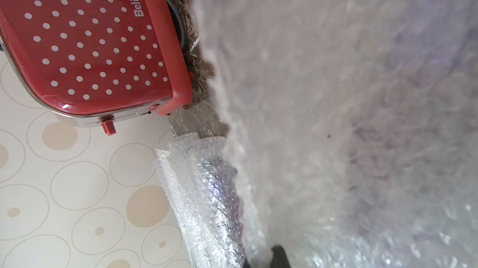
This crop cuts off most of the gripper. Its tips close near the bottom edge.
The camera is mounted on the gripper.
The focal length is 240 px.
how far forward must the claw go to be level with the red toaster
Use mm. Return JSON. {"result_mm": 243}
In the wrist view, how should the gripper be shifted to sit in line with the red toaster? Use mm. Return JSON. Use signs: + is right and up. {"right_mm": -222, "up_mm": 61}
In the wrist view, how should the gripper be shifted to sit in line with the brand name? Use mm. Return JSON. Use signs: + is right and up. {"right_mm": -175, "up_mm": 74}
What's the approach-axis offset to the brand name from the fingertips? Use mm. Return JSON. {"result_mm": 288}
